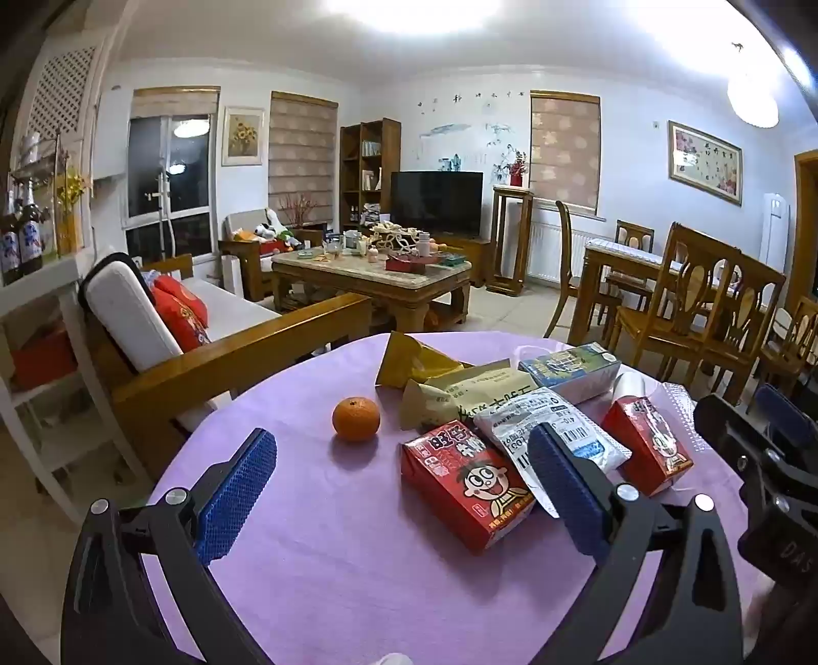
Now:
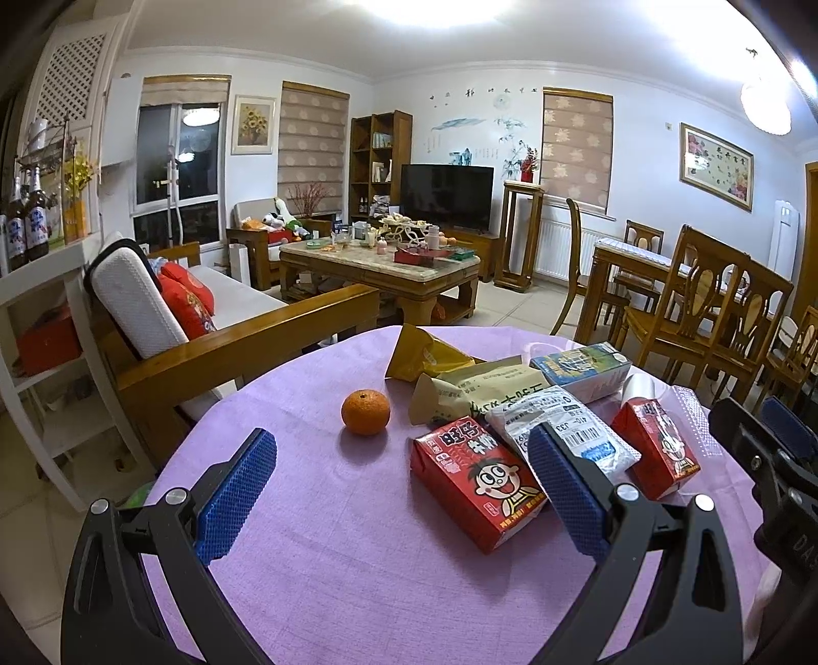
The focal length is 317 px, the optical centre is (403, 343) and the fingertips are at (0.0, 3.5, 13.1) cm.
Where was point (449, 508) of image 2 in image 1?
[438, 510]
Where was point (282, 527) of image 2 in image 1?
[273, 531]
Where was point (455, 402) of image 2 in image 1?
[443, 406]
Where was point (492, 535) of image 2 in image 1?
[481, 536]
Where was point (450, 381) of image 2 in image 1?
[438, 386]
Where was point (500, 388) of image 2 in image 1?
[488, 392]
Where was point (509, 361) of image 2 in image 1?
[497, 365]
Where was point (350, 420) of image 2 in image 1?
[340, 427]
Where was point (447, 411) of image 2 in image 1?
[435, 416]
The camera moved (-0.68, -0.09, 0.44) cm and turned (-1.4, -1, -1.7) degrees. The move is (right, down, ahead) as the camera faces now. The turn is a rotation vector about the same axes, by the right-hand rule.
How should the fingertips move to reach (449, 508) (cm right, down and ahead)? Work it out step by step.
Same point in image 1: (438, 510)
Lens distortion: too large to triangulate
Estimated depth ≈ 17.8 cm
Right of the camera ≈ 2.9 cm
Down from the camera ≈ 10.3 cm
Offset = (right, down, depth) - fingertips = (2.9, 10.3, 17.8) - (0.0, 3.5, 13.1) = (2.9, 6.8, 4.7) cm
Between the fingers? no
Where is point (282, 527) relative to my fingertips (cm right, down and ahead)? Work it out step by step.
Same point in image 1: (273, 531)
Lens distortion: too large to triangulate
Estimated depth ≈ 16.3 cm
Right of the camera ≈ -7.5 cm
Down from the camera ≈ 11.5 cm
Offset = (right, down, depth) - fingertips = (-7.5, 11.5, 16.3) - (0.0, 3.5, 13.1) = (-7.5, 8.0, 3.2) cm
Between the fingers? no
